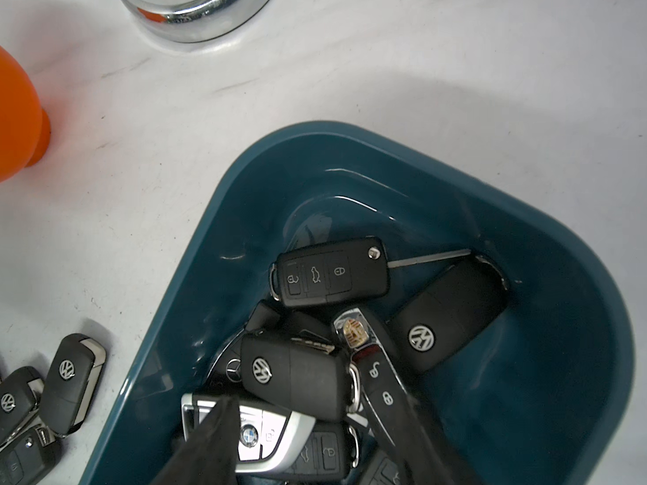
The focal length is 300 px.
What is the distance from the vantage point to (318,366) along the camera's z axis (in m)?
0.14

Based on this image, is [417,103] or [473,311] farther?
[417,103]

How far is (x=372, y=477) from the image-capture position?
158 millimetres

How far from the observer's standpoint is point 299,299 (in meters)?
0.17

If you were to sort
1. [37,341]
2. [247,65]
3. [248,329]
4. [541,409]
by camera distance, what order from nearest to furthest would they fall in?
[541,409], [248,329], [247,65], [37,341]

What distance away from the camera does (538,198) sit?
167mm

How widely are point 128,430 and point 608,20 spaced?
0.32m

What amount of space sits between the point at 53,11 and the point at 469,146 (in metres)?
0.35

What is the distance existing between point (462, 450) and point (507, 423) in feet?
0.11

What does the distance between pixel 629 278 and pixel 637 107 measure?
0.271ft

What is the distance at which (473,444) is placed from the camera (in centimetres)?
15.3

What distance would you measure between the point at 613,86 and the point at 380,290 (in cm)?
15.8

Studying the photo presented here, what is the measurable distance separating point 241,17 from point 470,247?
205 millimetres

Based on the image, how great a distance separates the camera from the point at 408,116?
0.600ft

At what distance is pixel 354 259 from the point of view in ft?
0.54

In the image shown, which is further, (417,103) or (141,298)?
(141,298)

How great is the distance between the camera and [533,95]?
17.0 centimetres

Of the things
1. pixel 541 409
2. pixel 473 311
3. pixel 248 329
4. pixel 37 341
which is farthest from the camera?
pixel 37 341

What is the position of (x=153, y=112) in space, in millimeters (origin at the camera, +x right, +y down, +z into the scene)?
(-128, -91, 219)

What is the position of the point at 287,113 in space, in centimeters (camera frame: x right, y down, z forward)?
(-2.4, -8.0, 19.9)

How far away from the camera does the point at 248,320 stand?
18.0 cm

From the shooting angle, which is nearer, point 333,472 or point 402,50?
point 333,472

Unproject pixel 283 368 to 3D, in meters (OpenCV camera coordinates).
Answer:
(-0.021, 0.060, 0.151)
